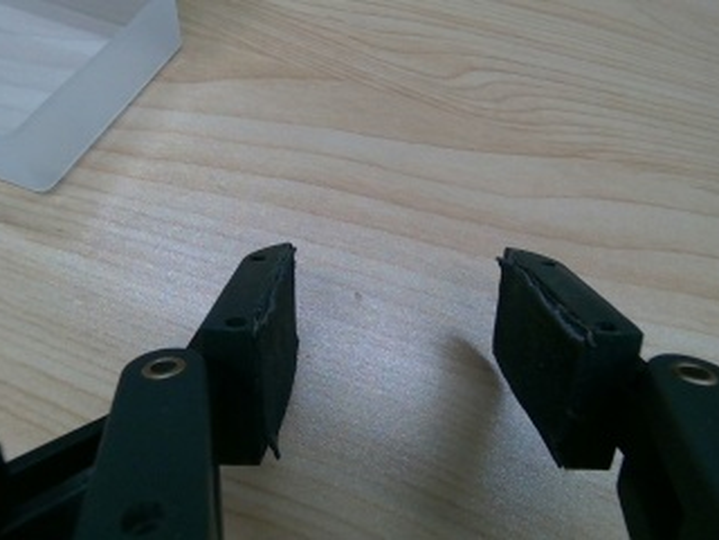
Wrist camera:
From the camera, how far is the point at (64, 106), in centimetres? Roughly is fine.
12
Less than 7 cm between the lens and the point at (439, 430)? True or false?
False.
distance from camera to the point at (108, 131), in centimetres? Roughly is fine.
13
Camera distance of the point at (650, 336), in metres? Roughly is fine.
0.12
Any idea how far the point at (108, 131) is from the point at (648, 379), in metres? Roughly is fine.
0.14
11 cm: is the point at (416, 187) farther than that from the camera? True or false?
True.
